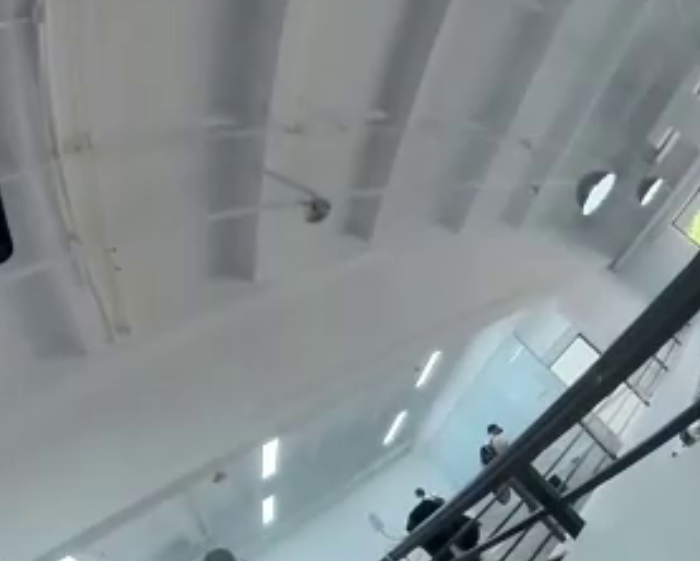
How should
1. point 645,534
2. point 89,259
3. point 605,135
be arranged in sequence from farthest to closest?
point 605,135 → point 89,259 → point 645,534

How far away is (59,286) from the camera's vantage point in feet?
9.73

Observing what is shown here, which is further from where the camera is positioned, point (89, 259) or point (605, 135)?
point (605, 135)

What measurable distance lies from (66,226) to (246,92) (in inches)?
75.86

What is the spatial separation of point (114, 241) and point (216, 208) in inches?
46.07

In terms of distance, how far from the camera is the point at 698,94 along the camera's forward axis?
5.72 metres

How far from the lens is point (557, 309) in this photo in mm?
7341

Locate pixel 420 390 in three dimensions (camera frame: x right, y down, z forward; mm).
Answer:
(1593, 2450, 8290)

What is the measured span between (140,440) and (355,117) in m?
4.14

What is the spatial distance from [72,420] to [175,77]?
3080 millimetres

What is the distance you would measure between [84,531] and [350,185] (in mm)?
4808

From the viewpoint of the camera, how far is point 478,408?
784.9 centimetres

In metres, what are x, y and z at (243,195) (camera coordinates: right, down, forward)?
(-1.105, -0.907, 4.139)

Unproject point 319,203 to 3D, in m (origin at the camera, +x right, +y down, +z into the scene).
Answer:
(-0.268, -0.680, 3.491)

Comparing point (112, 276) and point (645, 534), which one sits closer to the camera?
point (645, 534)

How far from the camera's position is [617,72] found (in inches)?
236.33

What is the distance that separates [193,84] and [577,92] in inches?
243.99

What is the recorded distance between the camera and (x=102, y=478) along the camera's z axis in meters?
2.77

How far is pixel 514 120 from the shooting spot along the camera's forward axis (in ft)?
18.87

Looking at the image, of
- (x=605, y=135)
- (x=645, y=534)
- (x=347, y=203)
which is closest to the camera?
(x=645, y=534)

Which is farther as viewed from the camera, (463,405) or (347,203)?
(463,405)

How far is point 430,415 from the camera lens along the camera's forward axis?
8.55 metres

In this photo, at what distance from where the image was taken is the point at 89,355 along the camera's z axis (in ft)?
11.44
